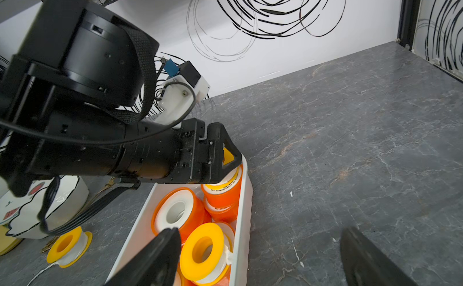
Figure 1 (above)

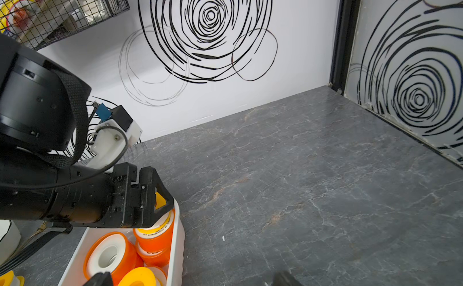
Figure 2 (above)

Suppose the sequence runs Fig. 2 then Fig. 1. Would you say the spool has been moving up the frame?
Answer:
Yes.
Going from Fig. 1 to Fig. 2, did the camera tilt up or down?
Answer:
Up.
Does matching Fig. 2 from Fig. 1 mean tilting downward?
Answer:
No.
